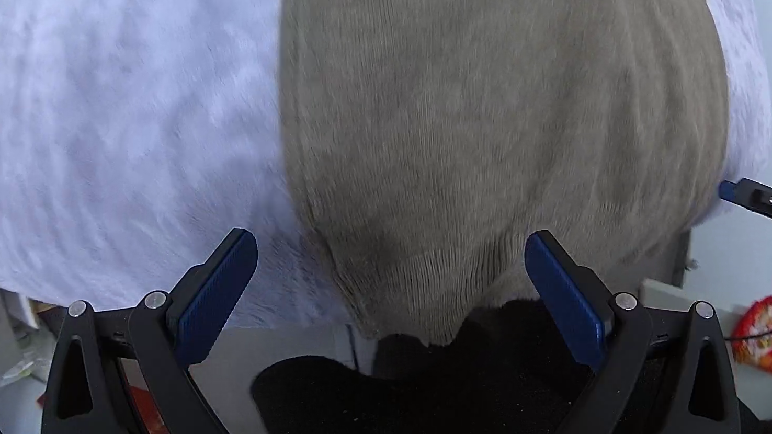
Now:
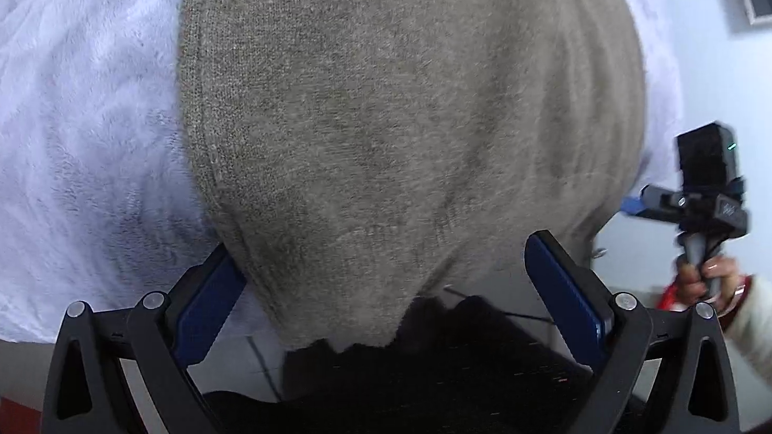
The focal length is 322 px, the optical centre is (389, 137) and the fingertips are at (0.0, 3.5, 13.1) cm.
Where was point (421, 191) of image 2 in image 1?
[483, 221]
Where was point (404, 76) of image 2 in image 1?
[470, 124]
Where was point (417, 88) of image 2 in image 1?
[482, 134]
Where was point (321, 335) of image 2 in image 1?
[394, 331]
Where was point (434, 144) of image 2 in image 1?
[496, 181]
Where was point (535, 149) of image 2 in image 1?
[595, 181]
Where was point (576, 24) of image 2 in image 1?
[647, 46]
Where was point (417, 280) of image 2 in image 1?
[476, 294]
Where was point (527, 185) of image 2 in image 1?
[587, 214]
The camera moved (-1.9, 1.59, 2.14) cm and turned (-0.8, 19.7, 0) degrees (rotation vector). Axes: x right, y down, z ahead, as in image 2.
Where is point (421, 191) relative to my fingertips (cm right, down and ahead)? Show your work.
Match in image 1: (483, 221)
Lens distortion: too large to triangulate
Estimated depth ≈ 12.5 cm
Right of the camera = (x - centre x) * depth / focal length = (421 - 389) * 12.5 / 322 = 1.2 cm
Down from the camera = (y - centre y) * depth / focal length = (191 - 137) * 12.5 / 322 = 2.1 cm
Offset = (right, down, depth) - fingertips = (1.2, 2.1, 12.5) - (0.0, 3.5, 13.1) = (1.2, -1.4, -0.6) cm
Would the fingertips close on that exact spot? maybe
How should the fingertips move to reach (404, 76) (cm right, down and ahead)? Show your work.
Match in image 1: (470, 124)
Lens distortion: small
With the camera's turn undone = (470, 124) rotated by (0.8, -19.7, 0) degrees = (358, 120)
Shift in x = 358 - 404 = -46 px
Pixels from centre = 358 - 389 = -31 px
Depth = (focal length * move right - pixels from centre * move ahead) / shift = (322 * (-1.9) - (-31) * 2.14) / (-46) = (-611.8 - (-66.34)) / (-46) = -545.46 / (-46) = 11.9 cm
Right of the camera = (x - centre x) * depth / focal length = (404 - 389) * 11.9 / 322 = 0.6 cm
Down from the camera = (y - centre y) * depth / focal length = (76 - 137) * 11.9 / 322 = -2.3 cm
Offset = (right, down, depth) - fingertips = (0.6, -2.3, 11.9) - (0.0, 3.5, 13.1) = (0.6, -5.8, -1.2) cm
Would the fingertips close on that exact spot? no
